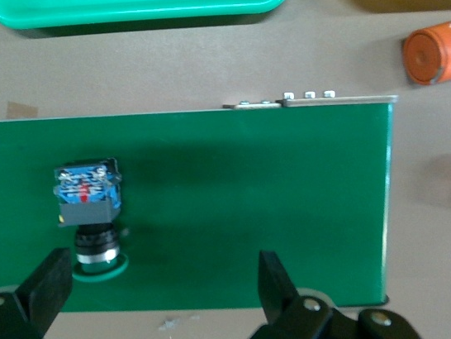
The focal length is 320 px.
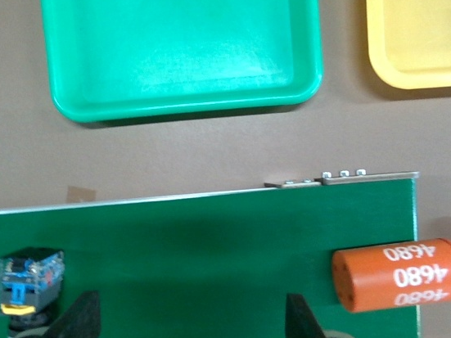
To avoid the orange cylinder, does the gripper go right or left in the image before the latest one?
left
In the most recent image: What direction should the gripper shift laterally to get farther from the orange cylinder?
left
